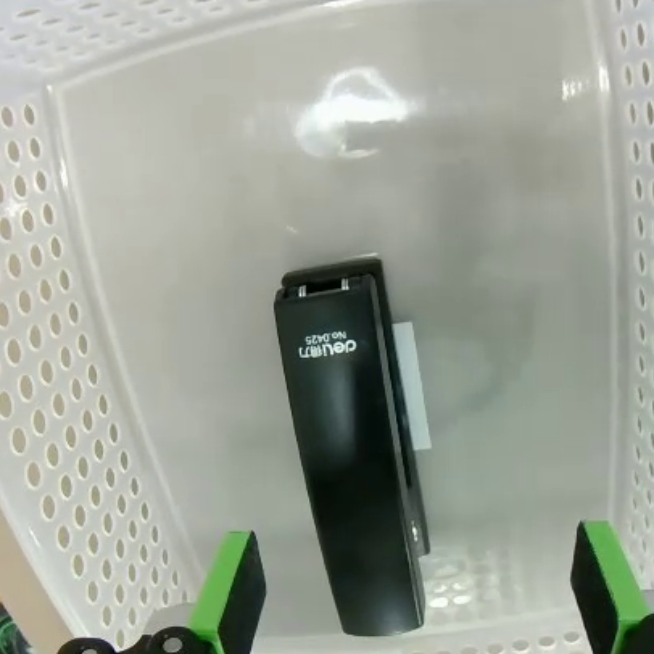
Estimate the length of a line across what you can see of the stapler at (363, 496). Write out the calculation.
Real size ≈ 12.2 cm
Opposite edges: (324, 266), (387, 636)
Apparent size = √((387 - 324)² + (636 - 266)²) = 375 px
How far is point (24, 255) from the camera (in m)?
0.153
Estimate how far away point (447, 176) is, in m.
0.177
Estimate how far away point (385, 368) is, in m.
0.163
